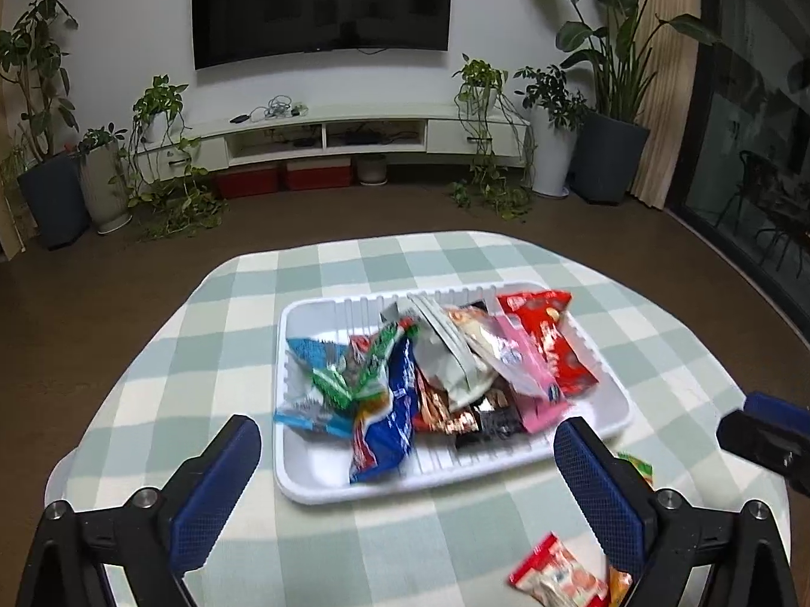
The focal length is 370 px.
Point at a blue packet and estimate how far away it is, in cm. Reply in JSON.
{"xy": [382, 436], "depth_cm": 23.6}
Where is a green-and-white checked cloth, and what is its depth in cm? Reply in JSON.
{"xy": [375, 603], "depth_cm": 17.7}
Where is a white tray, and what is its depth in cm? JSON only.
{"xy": [313, 463], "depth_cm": 25.2}
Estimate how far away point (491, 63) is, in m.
1.680
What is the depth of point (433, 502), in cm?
23.5
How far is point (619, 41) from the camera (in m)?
1.345
